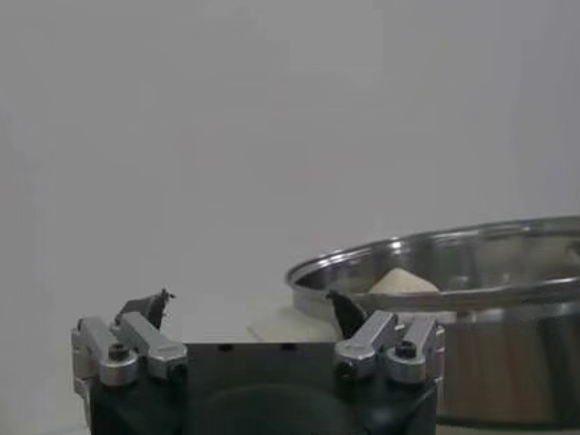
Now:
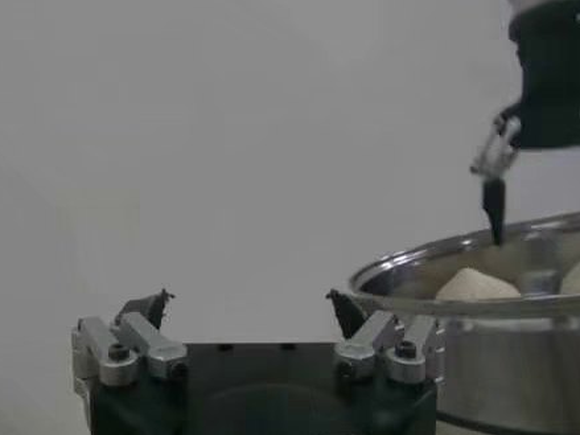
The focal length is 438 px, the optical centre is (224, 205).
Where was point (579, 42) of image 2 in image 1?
moved
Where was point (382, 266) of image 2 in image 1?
[319, 263]
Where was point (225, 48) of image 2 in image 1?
[194, 41]
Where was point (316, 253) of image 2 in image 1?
[270, 249]
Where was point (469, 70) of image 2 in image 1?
[427, 83]
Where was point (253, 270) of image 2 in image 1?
[207, 262]
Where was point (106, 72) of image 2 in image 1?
[72, 55]
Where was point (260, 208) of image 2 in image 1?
[219, 201]
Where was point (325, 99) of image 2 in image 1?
[289, 100]
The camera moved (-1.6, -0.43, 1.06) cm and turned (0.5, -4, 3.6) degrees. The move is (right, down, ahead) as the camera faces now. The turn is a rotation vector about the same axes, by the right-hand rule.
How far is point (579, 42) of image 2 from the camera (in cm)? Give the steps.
Same point in image 1: it moved, so can't triangulate
Estimated depth ~ 33.3 cm
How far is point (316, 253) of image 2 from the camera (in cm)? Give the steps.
Same point in image 1: (270, 249)
Lens distortion: small
Without the rotation = (270, 249) rotated by (-0.5, 4, -3.6) degrees = (304, 249)
Shift in x = 304 - 316 = -12 px
Pixels from centre = 304 - 224 = 80 px
Depth = (focal length * move right - pixels from centre * move ahead) / shift = (438 * (-1.6) - 80 * 1.06) / (-12) = (-700.8 - 84.8) / (-12) = -785.6 / (-12) = 65.5 cm
